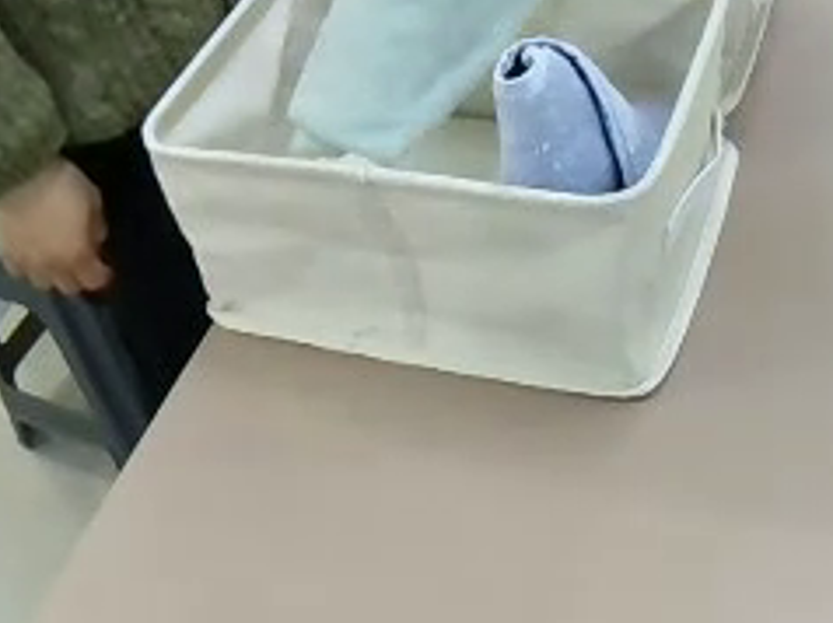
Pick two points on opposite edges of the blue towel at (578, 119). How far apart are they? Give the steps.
True span ≈ 6.4 cm
Opposite edges: (569, 189), (586, 58)
Apparent span = √((586 − 569)² + (189 − 58)²) = 132 px
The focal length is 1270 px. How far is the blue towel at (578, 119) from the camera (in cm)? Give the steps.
Distance from the camera = focal length × true span ÷ apparent span = 1270 × 6.4 ÷ 132 = 61.6 cm
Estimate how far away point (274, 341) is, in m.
0.726
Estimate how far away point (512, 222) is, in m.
0.592
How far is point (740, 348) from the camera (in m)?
0.679
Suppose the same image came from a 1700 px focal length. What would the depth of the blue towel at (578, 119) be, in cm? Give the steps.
Distance from the camera = focal length × true span ÷ apparent span = 1700 × 6.4 ÷ 132 = 82.4 cm
